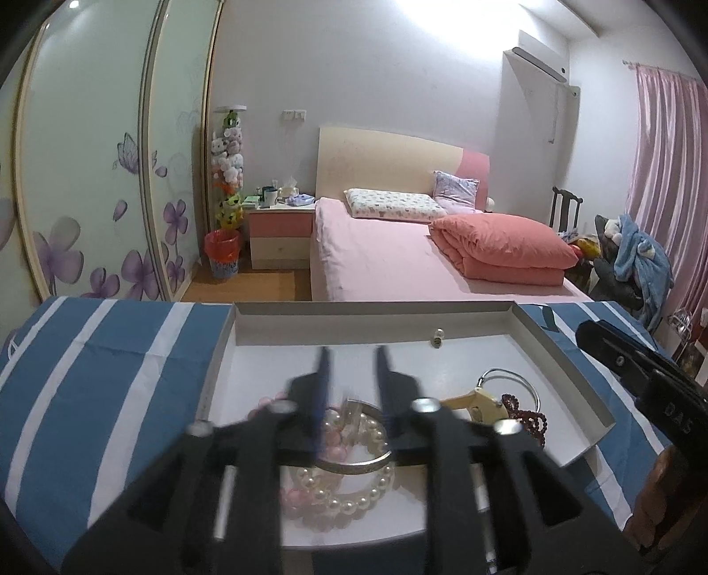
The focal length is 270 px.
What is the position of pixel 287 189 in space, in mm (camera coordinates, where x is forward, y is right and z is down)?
(1835, -475, -712)

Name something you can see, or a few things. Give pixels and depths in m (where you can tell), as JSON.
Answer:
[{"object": "white pearl bracelet", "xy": [354, 498]}, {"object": "pink bed", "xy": [398, 256], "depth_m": 1.244}, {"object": "silver bangle", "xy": [355, 466]}, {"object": "shallow white tray", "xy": [570, 381], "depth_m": 0.199}, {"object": "nightstand", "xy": [281, 234], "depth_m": 1.780}]

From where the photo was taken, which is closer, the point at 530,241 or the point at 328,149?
the point at 530,241

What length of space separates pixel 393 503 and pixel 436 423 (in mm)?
112

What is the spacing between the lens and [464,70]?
161.5cm

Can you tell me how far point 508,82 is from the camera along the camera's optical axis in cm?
167.4

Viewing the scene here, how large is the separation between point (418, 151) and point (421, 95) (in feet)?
1.63

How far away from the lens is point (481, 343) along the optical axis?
27.7 cm

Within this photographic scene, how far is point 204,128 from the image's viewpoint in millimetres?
1534

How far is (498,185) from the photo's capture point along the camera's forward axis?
2.19m

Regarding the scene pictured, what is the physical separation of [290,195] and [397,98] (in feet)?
3.73

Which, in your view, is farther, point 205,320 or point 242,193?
point 242,193

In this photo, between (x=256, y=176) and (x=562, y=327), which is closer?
(x=562, y=327)

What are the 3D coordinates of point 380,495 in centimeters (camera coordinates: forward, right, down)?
(13.4, 1.7, 13.0)

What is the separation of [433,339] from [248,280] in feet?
5.55

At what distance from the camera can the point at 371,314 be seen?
272 mm

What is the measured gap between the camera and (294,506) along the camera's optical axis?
0.12m

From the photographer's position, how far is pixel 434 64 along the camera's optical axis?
1577mm
